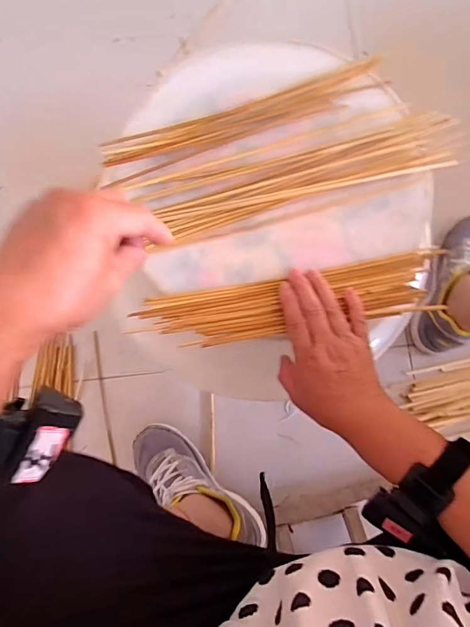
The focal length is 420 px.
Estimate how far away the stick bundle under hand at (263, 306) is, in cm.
42.7
